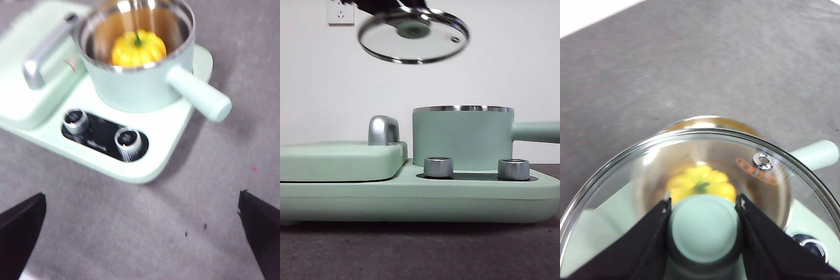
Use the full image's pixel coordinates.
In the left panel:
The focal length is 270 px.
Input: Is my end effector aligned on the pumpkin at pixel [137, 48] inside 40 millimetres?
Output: no
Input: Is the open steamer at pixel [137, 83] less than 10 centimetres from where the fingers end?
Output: no
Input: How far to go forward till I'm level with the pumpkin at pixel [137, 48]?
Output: 28.4 centimetres
